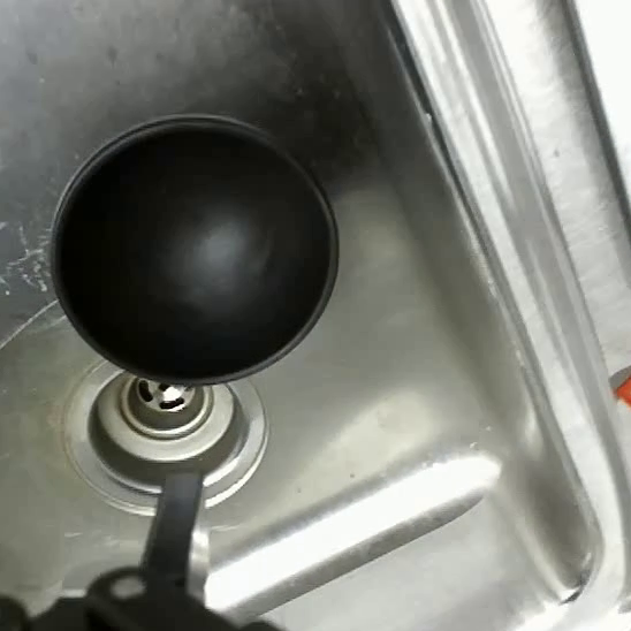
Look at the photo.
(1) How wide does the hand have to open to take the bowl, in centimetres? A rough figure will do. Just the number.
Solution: 12
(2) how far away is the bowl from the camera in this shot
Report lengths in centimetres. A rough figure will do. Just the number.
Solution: 38
